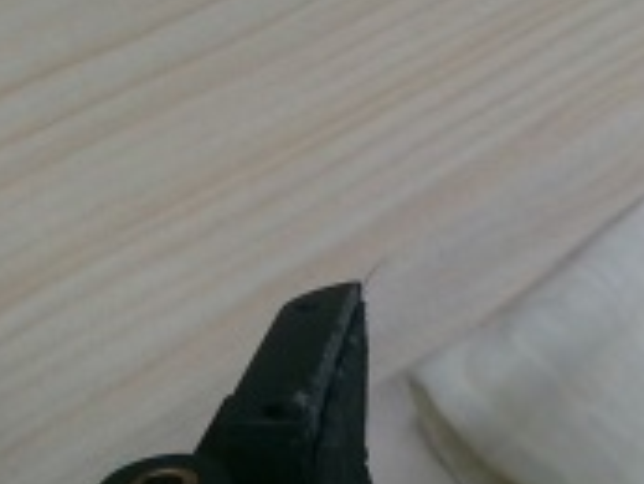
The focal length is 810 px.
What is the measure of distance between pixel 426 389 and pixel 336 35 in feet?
0.302

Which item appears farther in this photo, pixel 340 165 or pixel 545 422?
pixel 340 165

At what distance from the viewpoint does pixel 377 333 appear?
15.4 centimetres

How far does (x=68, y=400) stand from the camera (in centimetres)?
15.8

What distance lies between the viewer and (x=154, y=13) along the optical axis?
0.209 m

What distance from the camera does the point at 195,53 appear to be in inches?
7.87

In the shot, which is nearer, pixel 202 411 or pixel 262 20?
pixel 202 411

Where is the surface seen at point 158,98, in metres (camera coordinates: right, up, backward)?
(-0.036, 0.032, -0.194)

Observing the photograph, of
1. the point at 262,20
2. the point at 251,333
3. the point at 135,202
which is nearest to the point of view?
the point at 251,333

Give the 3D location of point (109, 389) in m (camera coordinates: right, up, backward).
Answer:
(-0.039, -0.028, -0.158)

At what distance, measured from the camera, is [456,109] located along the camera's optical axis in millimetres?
179

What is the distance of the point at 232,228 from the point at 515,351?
6.4 cm

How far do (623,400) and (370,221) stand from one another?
0.062 meters

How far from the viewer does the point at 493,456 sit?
0.138 m

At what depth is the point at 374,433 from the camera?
0.144m

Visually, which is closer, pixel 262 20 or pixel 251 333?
pixel 251 333

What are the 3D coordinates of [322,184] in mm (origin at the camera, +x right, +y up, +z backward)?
(1, 12, -175)

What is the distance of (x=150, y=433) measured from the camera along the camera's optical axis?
152 mm

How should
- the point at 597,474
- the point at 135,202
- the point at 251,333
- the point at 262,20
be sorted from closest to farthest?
the point at 597,474 → the point at 251,333 → the point at 135,202 → the point at 262,20

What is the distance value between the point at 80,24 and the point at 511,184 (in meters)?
0.113

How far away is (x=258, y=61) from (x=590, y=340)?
0.101 meters

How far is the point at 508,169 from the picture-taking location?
0.555 ft

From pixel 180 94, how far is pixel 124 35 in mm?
25
